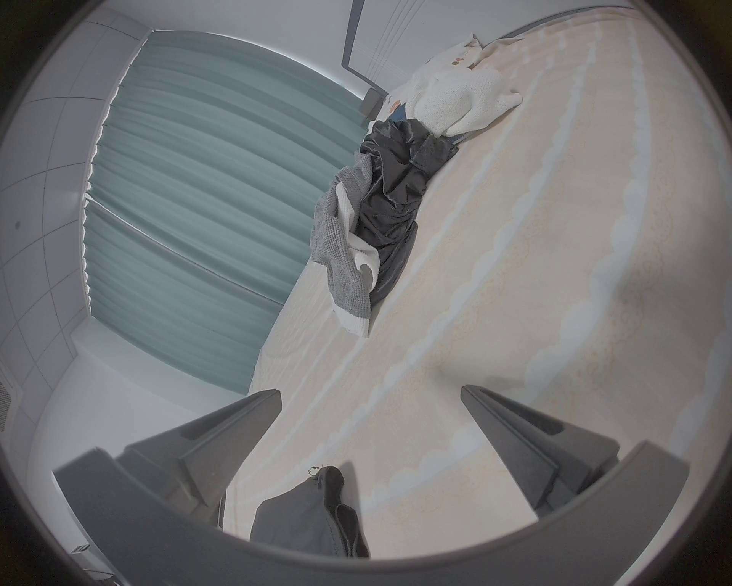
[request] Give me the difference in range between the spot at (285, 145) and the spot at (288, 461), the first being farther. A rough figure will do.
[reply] 85 cm
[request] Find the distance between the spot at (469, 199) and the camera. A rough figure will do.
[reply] 18 cm
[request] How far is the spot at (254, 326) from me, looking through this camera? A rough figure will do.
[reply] 175 cm
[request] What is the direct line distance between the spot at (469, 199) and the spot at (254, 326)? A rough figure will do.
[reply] 201 cm
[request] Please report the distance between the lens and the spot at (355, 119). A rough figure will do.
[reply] 111 cm
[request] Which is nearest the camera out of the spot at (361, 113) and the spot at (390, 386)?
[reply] the spot at (390, 386)
